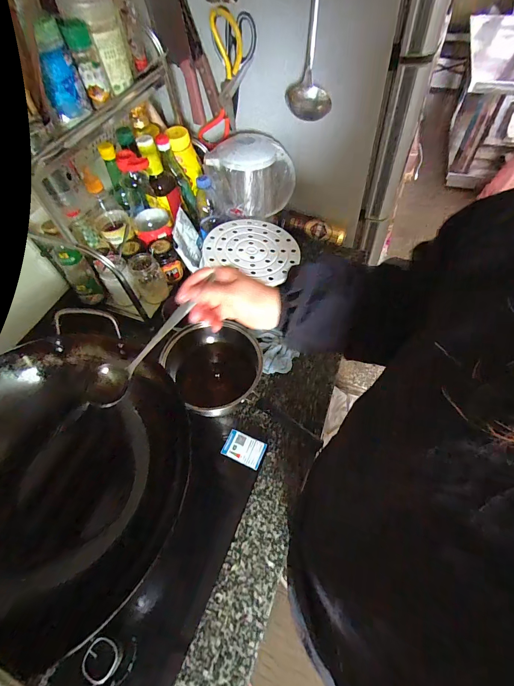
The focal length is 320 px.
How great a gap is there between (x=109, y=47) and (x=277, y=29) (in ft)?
1.377

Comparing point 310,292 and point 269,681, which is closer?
point 310,292

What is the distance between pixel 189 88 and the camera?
0.716 metres

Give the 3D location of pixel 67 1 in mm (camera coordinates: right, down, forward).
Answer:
(-287, -517, 455)

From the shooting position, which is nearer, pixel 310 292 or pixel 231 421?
pixel 310 292

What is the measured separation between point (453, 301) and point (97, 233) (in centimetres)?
68.4

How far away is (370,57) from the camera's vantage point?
0.803 metres

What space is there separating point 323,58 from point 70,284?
32.07 inches

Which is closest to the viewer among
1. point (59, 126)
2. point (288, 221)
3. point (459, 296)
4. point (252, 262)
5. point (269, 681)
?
point (459, 296)

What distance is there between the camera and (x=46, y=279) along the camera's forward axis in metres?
0.635

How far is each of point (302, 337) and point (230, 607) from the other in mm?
399

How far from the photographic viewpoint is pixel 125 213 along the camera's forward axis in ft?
2.306

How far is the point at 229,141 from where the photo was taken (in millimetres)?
720

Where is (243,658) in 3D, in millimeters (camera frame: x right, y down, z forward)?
(-18, 415, 434)

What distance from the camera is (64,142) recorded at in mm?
484

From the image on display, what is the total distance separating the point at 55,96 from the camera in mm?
473

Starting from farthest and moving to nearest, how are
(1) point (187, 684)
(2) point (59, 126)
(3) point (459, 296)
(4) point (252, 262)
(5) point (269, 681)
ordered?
1. (5) point (269, 681)
2. (4) point (252, 262)
3. (2) point (59, 126)
4. (1) point (187, 684)
5. (3) point (459, 296)

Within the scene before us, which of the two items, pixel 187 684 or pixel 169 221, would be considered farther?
pixel 169 221

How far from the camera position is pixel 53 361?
519 millimetres

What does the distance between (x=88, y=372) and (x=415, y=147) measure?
4.755 feet

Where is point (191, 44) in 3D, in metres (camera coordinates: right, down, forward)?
(-0.139, -0.632, 0.649)

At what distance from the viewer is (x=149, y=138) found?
636 millimetres

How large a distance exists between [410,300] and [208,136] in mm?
704
